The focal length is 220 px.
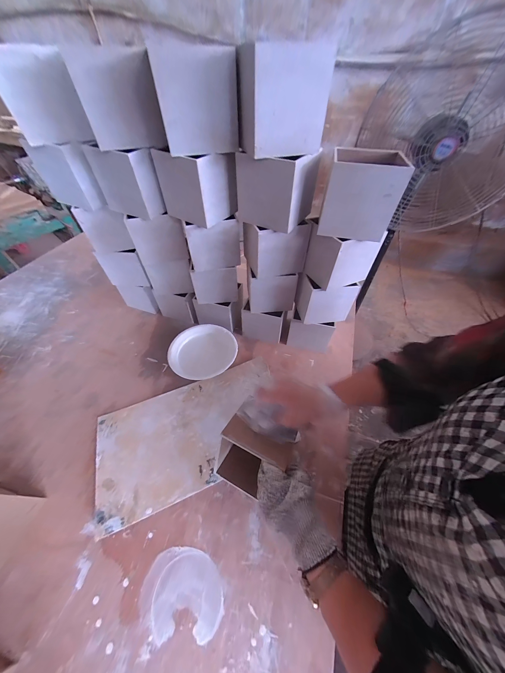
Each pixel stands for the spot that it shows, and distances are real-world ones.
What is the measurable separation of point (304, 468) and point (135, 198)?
0.64 metres

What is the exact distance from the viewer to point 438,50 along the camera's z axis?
1.16 meters

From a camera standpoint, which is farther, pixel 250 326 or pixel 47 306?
pixel 47 306

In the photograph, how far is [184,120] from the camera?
335 mm

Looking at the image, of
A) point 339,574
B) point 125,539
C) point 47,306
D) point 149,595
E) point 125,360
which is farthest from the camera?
point 47,306

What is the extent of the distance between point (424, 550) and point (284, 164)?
0.48 meters

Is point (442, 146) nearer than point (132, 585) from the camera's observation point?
No

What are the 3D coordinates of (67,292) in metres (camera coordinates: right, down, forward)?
(-0.662, -0.157, 0.797)

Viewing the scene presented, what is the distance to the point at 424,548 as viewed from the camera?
7.66 inches

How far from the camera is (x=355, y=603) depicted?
0.760 ft

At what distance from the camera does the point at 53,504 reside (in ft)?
1.35

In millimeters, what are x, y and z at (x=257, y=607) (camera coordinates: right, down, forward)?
(8, 410, 337)

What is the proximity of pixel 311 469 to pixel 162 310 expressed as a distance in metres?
0.58

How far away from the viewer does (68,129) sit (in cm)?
40.4

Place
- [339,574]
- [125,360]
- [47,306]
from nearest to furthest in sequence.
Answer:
1. [339,574]
2. [125,360]
3. [47,306]

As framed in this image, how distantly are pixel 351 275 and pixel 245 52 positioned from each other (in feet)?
1.21

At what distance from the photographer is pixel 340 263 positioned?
43.1 centimetres

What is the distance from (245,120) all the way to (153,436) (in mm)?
597

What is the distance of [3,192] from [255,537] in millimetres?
1979

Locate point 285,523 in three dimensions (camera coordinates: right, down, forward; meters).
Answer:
(0.043, 0.245, 0.292)

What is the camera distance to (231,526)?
397 mm

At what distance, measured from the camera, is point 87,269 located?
866mm

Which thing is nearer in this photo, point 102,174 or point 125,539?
point 125,539
